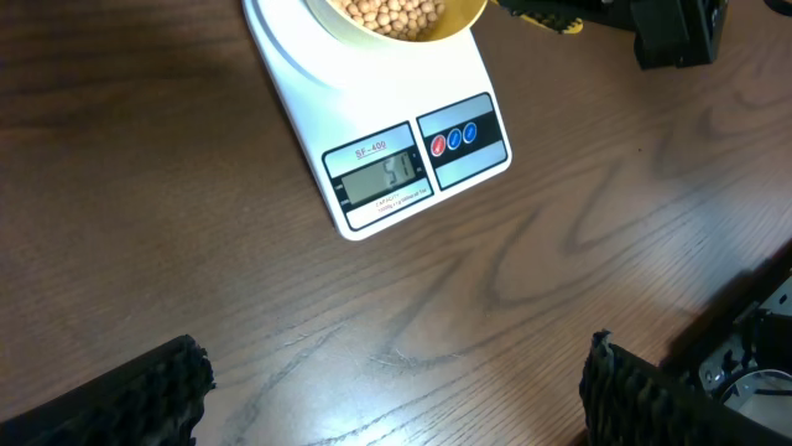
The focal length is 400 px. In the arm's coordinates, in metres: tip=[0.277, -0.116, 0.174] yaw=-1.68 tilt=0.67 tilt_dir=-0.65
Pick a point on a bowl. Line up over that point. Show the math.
Bowl: pixel (463, 19)
Where the gripper would land: (292, 300)
Gap right in the picture ≈ 0.082 m
Gap up in the picture ≈ 0.170 m
Picture right, in the arm's axes = (cos(yaw), sin(yaw)) = (cos(-1.68), sin(-1.68)) = (-0.109, -0.994)
Picture up, in the arm's axes = (-sin(yaw), cos(yaw)) = (0.994, -0.109)
Move = gap right · picture right + gap up · picture up = 0.082 · (-0.109, -0.994) + 0.170 · (0.994, -0.109) = (0.160, -0.100) m
Target = tip + move = (0.277, -0.116) + (0.160, -0.100) = (0.437, -0.216) m
Length of the move = √(0.160² + (-0.100)²) = 0.189 m
Lined up to begin with (within 0.02 m)? 0.189 ≥ 0.02, so no
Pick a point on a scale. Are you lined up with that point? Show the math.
Scale: pixel (394, 115)
Where the gripper would land: (292, 300)
Gap right in the picture ≈ 0.060 m
Gap up in the picture ≈ 0.125 m
Picture right, in the arm's axes = (cos(yaw), sin(yaw)) = (cos(-1.68), sin(-1.68)) = (-0.109, -0.994)
Picture up, in the arm's axes = (-sin(yaw), cos(yaw)) = (0.994, -0.109)
Move = gap right · picture right + gap up · picture up = 0.060 · (-0.109, -0.994) + 0.125 · (0.994, -0.109) = (0.118, -0.073) m
Target = tip + move = (0.277, -0.116) + (0.118, -0.073) = (0.395, -0.189) m
Length of the move = √(0.118² + (-0.073)²) = 0.139 m
Lined up (within 0.02 m)? 0.139 ≥ 0.02, so no
